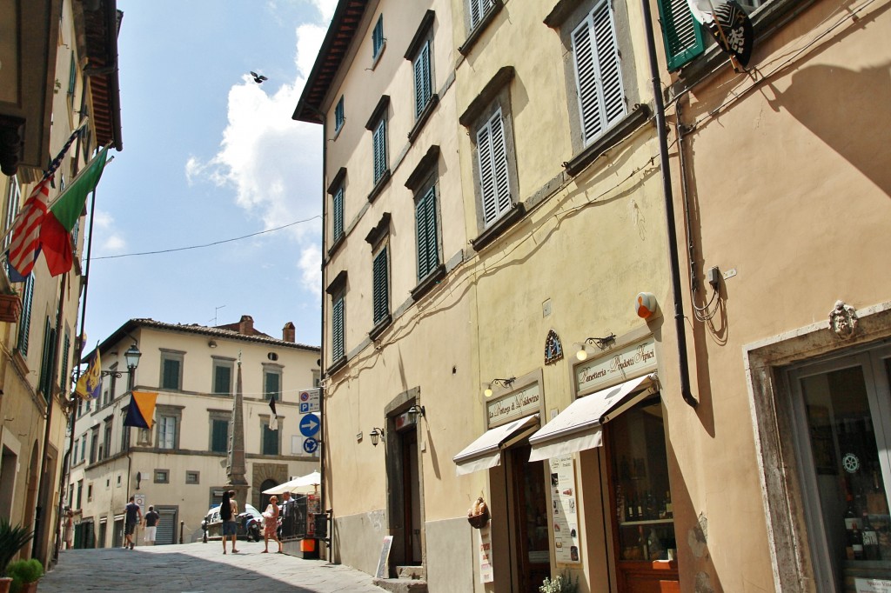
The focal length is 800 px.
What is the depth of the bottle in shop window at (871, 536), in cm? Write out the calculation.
Edge pixels: (873, 512), (873, 560)
True size ≈ 32.8 cm
Apparent size = 560 - 512 = 48 px
Distance = focal length * true size / apparent size = 800 * 32.8 / 48 = 546.7 cm
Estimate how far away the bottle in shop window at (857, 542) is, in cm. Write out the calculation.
Edge pixels: (853, 518), (857, 557)
True size ≈ 26.9 cm
Apparent size = sqrt((857 - 853)^2 + (557 - 518)^2) = 39 px
Distance = focal length * true size / apparent size = 800 * 26.9 / 39 = 551.8 cm
